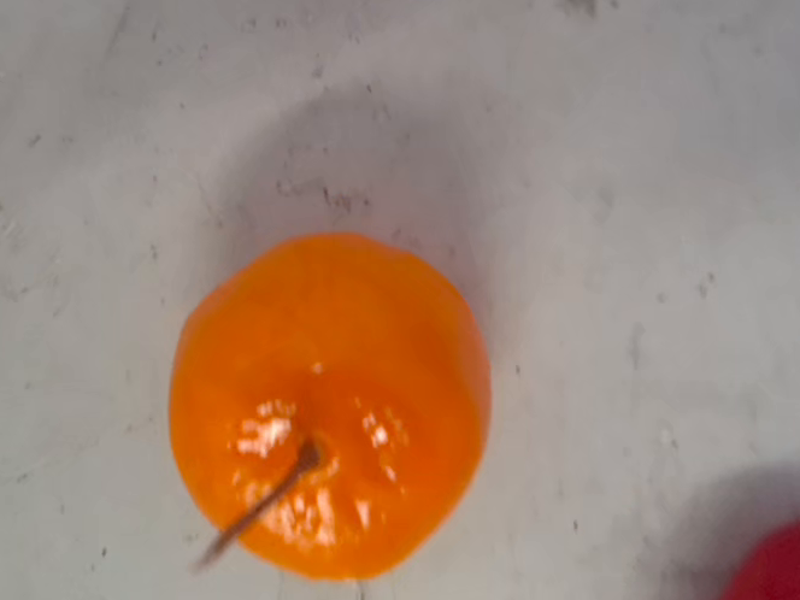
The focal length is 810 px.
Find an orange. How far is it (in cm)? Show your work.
Position in the image: (328, 350)
Opposite edges: (269, 560), (386, 246)
Apparent span = √((386 - 269)² + (560 - 246)²) = 335 px
True span ≈ 5.8 cm
Depth = focal length · true span / apparent span = 810 · 5.8 / 335 = 14.0 cm
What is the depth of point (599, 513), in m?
0.17
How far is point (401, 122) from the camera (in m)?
0.17
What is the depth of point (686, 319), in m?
0.16
